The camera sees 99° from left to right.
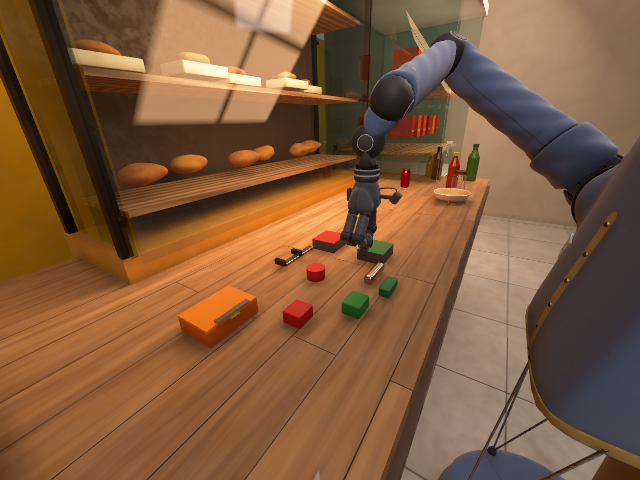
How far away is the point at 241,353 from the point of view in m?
0.558

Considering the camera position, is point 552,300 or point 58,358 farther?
point 58,358

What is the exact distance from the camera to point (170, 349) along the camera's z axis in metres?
0.573

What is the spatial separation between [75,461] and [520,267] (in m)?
3.120

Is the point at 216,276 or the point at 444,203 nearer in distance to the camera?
the point at 216,276

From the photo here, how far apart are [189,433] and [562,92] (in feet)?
14.699

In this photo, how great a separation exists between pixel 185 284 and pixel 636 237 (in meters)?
0.942

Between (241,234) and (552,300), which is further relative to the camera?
(241,234)

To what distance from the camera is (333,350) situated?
55.9 cm

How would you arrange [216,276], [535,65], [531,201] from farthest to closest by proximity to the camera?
[531,201] > [535,65] > [216,276]

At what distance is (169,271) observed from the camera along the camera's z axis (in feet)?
2.897

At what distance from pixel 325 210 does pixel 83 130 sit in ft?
3.272

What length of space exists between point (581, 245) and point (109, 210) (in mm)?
1052

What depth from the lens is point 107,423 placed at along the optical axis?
433 millimetres

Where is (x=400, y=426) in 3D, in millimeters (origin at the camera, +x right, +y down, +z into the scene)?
(125, 289, 426)

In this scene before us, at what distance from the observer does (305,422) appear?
1.397ft

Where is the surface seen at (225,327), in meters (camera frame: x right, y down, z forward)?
(-0.204, 0.189, 0.593)

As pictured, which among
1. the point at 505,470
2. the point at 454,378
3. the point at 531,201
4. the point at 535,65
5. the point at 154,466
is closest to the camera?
the point at 154,466

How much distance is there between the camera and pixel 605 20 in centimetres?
279.3

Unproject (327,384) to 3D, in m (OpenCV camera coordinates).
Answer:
(0.013, 0.256, 0.486)

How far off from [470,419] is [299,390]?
4.071ft

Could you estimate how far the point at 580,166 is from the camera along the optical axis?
61.3 cm

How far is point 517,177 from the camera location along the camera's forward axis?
11.901 feet
